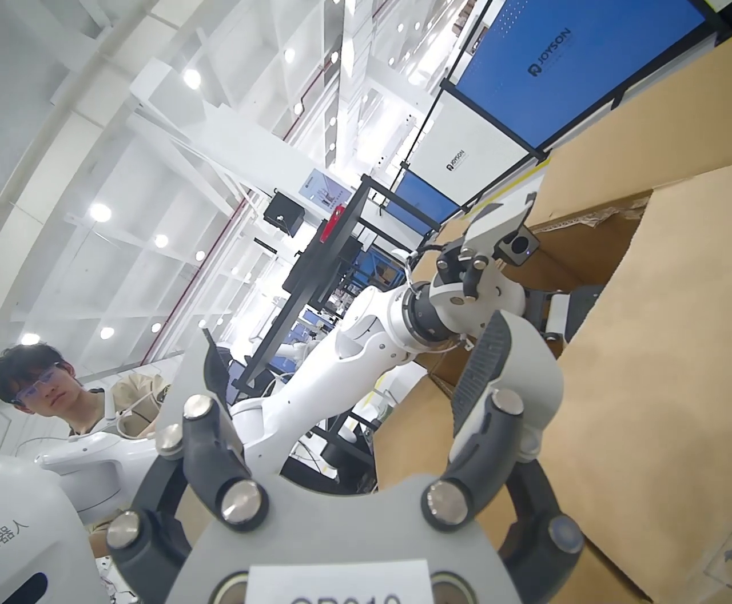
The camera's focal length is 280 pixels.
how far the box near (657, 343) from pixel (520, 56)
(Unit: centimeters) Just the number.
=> 266.9
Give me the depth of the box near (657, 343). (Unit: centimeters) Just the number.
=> 13.8
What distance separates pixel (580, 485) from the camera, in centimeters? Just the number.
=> 13.9
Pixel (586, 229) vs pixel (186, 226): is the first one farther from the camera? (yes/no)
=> no
